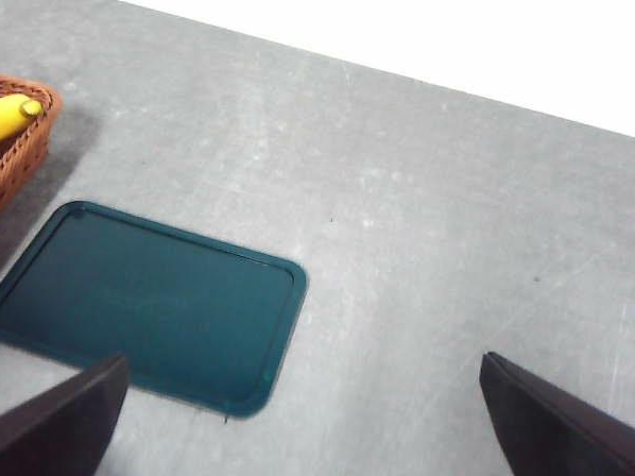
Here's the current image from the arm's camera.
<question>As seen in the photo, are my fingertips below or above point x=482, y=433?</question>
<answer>Above.</answer>
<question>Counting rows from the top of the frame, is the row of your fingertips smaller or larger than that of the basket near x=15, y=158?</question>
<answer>Larger.</answer>
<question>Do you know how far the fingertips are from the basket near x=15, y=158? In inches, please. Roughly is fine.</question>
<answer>17 inches.</answer>
